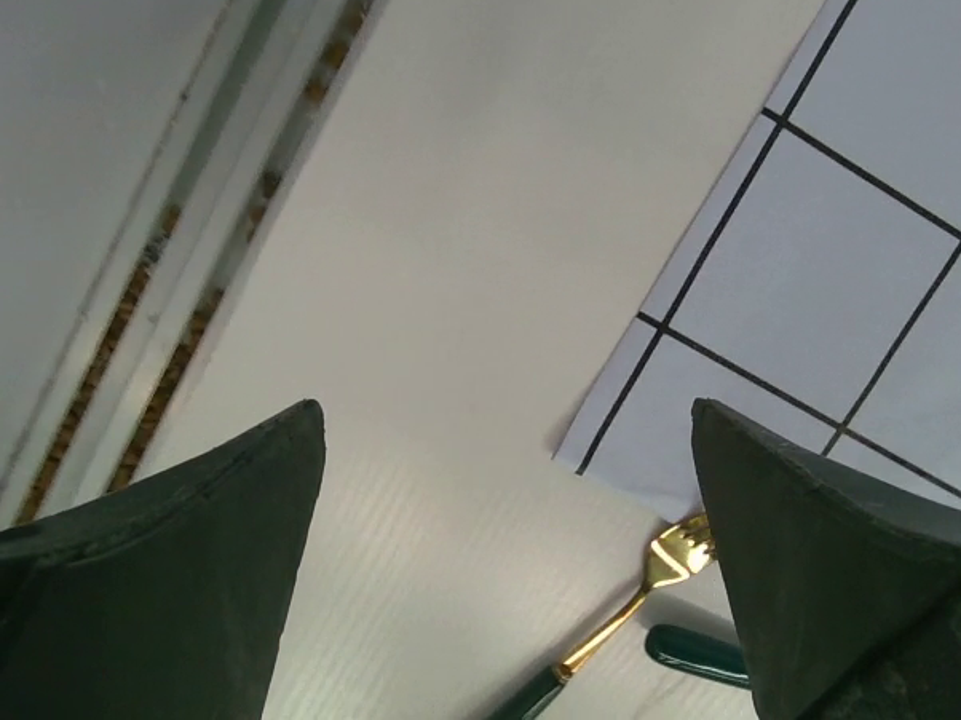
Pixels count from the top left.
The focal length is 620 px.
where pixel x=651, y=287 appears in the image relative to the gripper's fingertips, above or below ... above
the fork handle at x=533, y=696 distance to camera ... 25 cm
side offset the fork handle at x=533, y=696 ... right: 1 cm
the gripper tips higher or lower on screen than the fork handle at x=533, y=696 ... higher
